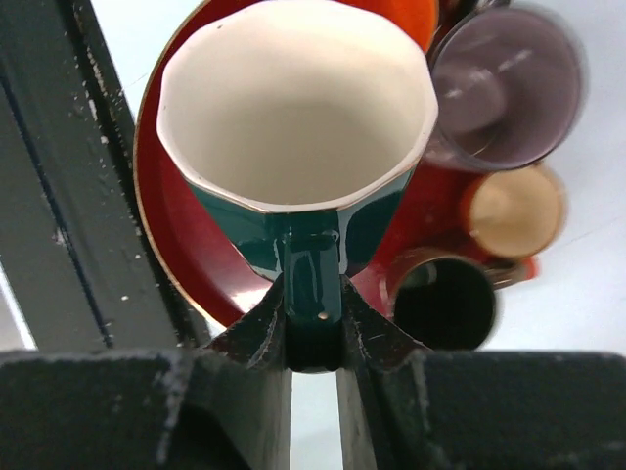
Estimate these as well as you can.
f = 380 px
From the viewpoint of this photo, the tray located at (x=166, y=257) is 29.6 centimeters away.
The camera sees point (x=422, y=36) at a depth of 21.3 centimeters.
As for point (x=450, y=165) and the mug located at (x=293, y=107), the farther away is point (x=450, y=165).
